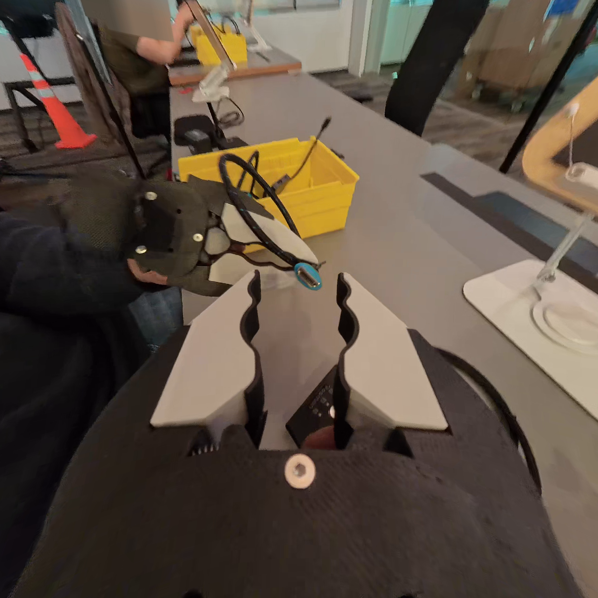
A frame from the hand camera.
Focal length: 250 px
sensor-to-seated person at (142, 61) distance (metres) = 1.54
camera range to the yellow bin at (323, 200) (metres) = 0.42
the surface at (350, 65) ↔ the yellow bin at (323, 200) distance (metres) = 5.57
farther from lens, the surface at (350, 65) or the orange cone at (61, 119) = surface at (350, 65)
camera-to-surface at (35, 108) distance (metres) = 3.20
Euclidean distance the seated person at (142, 61) to the switch at (318, 407) (metres) = 2.25
camera range to the switch at (318, 407) (metres) = 0.26
